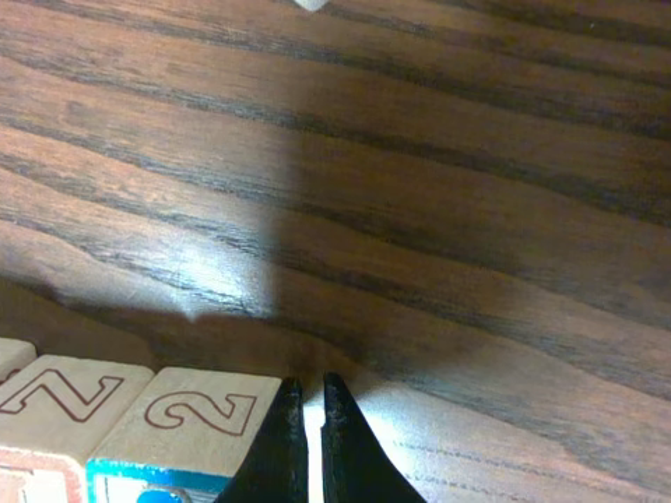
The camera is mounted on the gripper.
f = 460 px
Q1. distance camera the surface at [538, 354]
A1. 9.4 centimeters

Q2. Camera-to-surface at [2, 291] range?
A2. 9.8 centimeters

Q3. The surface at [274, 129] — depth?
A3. 8.5 centimeters

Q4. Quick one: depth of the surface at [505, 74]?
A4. 8.1 centimeters

